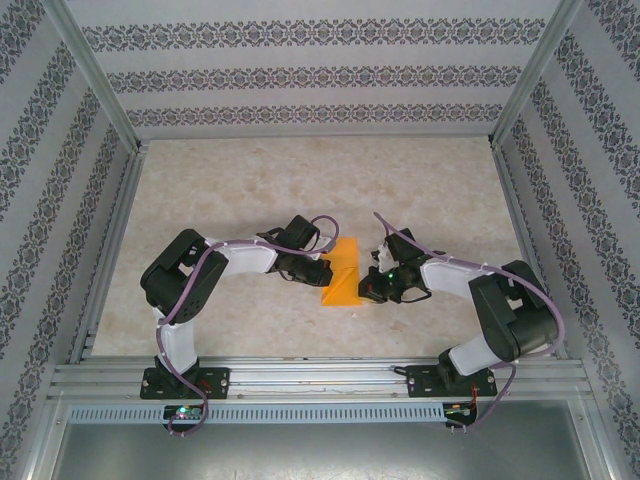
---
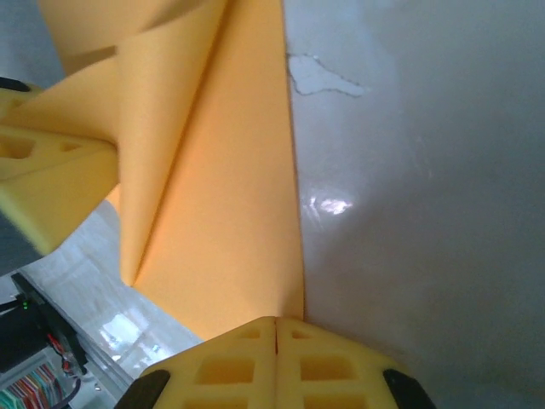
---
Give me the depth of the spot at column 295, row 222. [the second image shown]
7.7 centimeters
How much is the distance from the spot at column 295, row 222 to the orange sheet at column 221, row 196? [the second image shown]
2.3 centimeters
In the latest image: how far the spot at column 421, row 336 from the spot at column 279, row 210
4.0 centimeters
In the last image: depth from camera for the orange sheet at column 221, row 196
8.9 centimeters
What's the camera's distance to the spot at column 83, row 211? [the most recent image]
11.1 centimeters
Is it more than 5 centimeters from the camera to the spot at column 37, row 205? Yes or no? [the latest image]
Yes
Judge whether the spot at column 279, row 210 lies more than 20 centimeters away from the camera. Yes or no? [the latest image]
No
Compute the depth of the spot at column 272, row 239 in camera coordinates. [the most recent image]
8.4 centimeters
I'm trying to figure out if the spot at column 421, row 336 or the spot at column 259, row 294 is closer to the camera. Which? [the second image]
The spot at column 421, row 336
